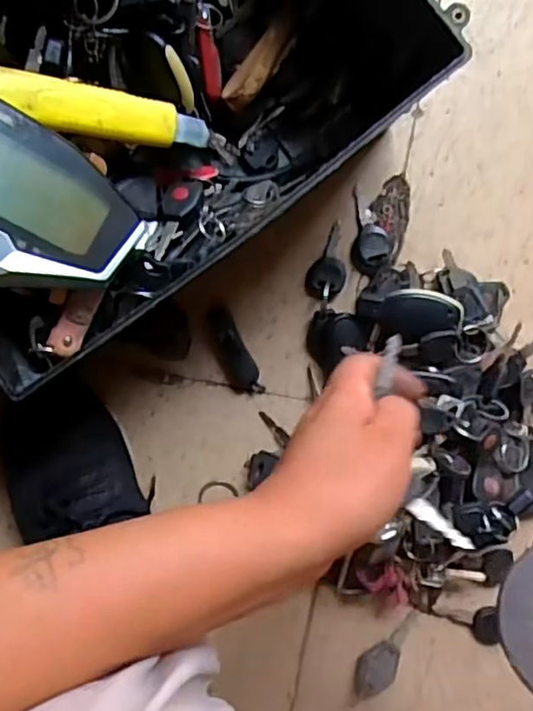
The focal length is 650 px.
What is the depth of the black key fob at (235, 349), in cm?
49.5
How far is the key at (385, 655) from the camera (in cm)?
51.3
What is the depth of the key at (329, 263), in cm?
49.9
